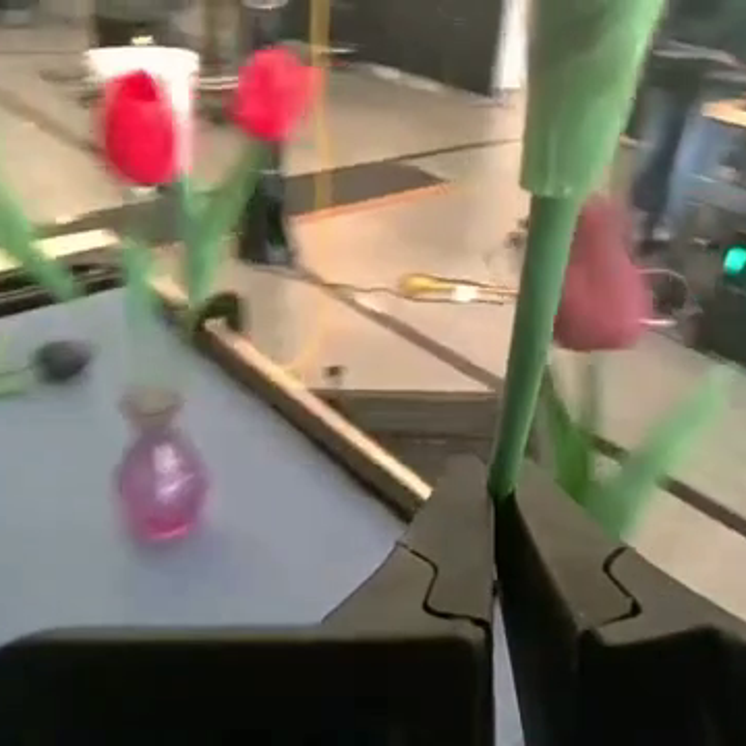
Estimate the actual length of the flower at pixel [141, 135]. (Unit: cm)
Roughly 4.5 cm.
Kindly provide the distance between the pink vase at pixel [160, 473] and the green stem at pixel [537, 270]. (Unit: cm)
Just about 43.0 cm.
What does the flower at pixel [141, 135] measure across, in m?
Something like 0.028 m.
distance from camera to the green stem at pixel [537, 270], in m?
Somewhere near 0.082 m.
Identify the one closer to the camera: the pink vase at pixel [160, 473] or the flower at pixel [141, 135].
The flower sits closer.
